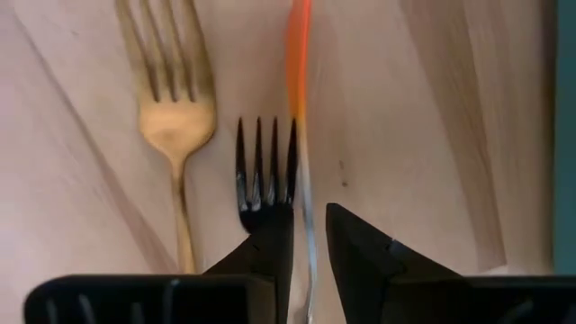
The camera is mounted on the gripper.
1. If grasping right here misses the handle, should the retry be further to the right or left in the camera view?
Left.
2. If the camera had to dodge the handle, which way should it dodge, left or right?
Right.
